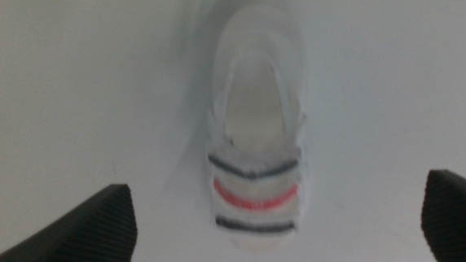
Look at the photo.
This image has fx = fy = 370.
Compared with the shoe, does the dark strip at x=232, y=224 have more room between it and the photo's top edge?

yes

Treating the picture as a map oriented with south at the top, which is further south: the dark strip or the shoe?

the shoe

